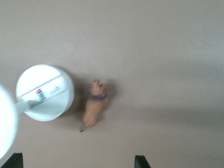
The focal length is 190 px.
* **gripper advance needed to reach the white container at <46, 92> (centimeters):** 23.6
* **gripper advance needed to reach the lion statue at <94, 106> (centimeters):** 18.3
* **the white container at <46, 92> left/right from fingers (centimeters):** 8.4 left
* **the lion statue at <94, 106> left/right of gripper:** right
